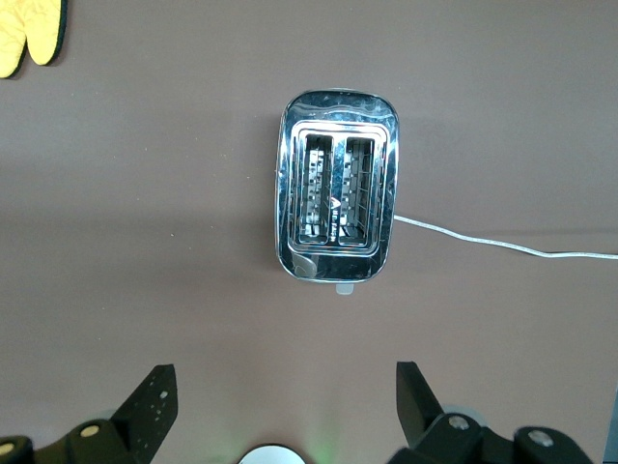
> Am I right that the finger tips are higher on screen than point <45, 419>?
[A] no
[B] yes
B
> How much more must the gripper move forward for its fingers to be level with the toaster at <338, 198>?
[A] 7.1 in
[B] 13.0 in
B
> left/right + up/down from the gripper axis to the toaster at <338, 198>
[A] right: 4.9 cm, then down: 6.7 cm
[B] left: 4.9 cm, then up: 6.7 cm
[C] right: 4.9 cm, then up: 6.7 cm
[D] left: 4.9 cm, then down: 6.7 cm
C
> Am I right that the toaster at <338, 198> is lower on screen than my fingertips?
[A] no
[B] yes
A
